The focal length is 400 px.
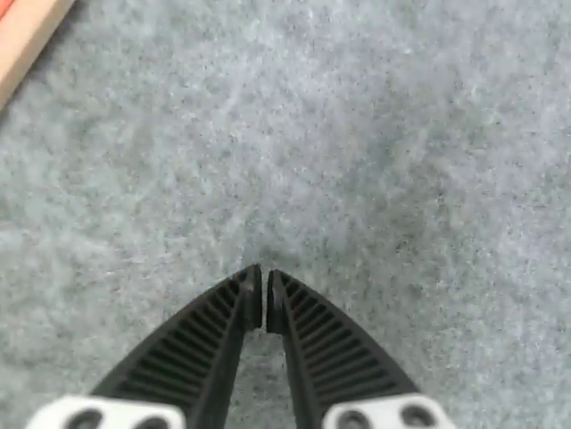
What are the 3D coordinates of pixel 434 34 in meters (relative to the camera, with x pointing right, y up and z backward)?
(0.063, 0.071, -0.166)

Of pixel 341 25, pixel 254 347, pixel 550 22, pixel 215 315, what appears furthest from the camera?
pixel 550 22

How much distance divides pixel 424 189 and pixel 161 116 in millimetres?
101

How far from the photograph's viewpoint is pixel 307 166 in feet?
0.485

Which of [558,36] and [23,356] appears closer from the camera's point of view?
[23,356]

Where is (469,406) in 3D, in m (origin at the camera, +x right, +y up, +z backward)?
(0.071, -0.074, -0.152)

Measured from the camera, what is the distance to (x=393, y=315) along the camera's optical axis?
149mm

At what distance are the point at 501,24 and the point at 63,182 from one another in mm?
183

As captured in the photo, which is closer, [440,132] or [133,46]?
[133,46]

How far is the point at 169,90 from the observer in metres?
0.138

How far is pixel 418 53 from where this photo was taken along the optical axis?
163mm

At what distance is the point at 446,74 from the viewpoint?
16.5 centimetres

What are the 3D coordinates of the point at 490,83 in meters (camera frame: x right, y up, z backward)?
(0.087, 0.052, -0.169)

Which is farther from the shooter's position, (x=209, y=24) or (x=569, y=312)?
(x=569, y=312)

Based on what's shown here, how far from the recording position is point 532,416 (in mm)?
158

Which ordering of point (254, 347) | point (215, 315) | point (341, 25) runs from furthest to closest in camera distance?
point (341, 25), point (254, 347), point (215, 315)

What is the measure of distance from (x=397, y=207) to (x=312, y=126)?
0.146 ft

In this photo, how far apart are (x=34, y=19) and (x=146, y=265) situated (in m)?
0.082

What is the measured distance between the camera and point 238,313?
0.352 feet

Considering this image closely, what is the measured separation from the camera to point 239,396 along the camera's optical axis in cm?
13.2

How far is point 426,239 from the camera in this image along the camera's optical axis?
155mm

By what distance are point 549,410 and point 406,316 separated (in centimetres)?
7.4

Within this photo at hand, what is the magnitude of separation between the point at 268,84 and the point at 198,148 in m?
0.035
